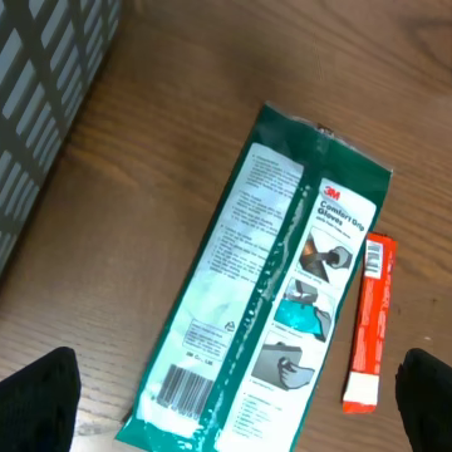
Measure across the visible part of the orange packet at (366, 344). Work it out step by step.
Real size ≈ 15.6 cm
Edge pixels: (358, 412), (380, 236)
Apparent size = √((380 − 358)² + (412 − 236)²) = 177 px
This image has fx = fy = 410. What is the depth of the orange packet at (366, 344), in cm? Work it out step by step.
Distance from the camera = focal length × real size ÷ apparent size = 410 × 15.6 ÷ 177 = 36.1 cm
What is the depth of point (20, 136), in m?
0.19
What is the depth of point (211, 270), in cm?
33.3
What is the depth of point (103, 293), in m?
0.32
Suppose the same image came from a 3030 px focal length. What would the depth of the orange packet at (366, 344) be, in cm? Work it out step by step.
Distance from the camera = focal length × real size ÷ apparent size = 3030 × 15.6 ÷ 177 = 267.1 cm
